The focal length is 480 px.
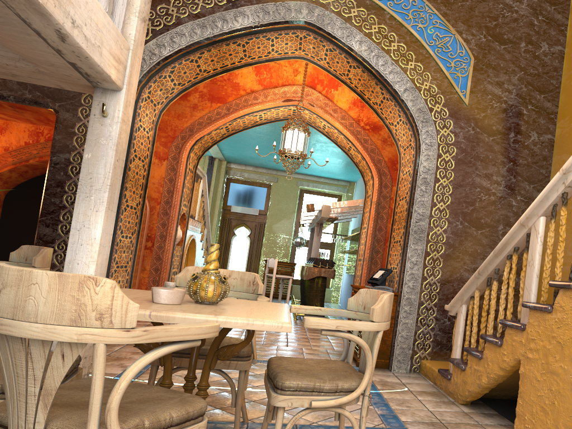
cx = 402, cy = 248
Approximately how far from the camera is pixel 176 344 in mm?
1744

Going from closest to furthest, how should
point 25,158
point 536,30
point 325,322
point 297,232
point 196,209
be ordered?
point 325,322 < point 536,30 < point 25,158 < point 196,209 < point 297,232

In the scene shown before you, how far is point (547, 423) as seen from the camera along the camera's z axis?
3.44 m

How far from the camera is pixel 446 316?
6600 mm

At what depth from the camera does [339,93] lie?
9.34 meters

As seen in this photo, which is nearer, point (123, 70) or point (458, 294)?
point (123, 70)

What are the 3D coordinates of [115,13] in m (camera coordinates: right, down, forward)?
(-2.15, -1.75, 3.54)

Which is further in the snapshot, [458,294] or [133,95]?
[458,294]

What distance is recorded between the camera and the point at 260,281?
12.2 feet

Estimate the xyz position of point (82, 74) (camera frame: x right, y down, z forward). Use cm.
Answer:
(-233, -126, 346)

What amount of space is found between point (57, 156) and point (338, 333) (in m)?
4.93

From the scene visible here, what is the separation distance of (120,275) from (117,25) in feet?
11.8

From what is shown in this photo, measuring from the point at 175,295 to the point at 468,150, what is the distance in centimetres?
506

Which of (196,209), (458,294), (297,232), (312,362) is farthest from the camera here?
(297,232)

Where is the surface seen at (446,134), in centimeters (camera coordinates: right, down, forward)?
(61, -160, 665)

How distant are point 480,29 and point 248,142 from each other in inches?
329

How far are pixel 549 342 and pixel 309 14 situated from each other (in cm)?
509

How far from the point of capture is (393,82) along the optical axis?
20.9ft

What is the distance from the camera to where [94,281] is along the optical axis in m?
1.52

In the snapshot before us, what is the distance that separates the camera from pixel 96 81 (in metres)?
3.57

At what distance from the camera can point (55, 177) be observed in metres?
5.49

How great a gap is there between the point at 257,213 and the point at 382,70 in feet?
37.3

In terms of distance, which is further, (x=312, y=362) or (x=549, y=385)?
(x=549, y=385)
